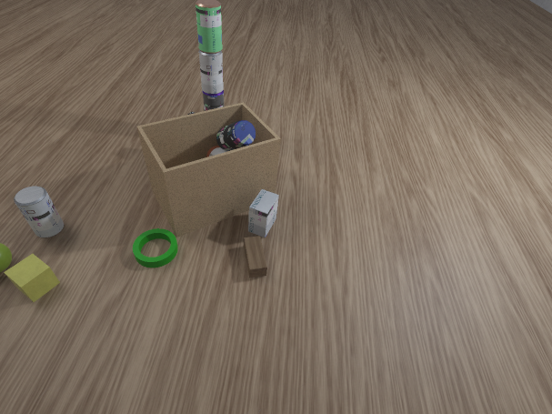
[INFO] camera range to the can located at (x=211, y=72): 98.8 cm
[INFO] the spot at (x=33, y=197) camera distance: 77.8 cm
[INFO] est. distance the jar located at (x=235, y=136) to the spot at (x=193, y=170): 15.4 cm
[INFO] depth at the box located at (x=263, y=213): 84.5 cm
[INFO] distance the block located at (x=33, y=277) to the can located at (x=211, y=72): 68.8 cm
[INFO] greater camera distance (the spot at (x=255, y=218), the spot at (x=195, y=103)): the spot at (x=195, y=103)
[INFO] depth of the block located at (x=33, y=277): 70.3 cm
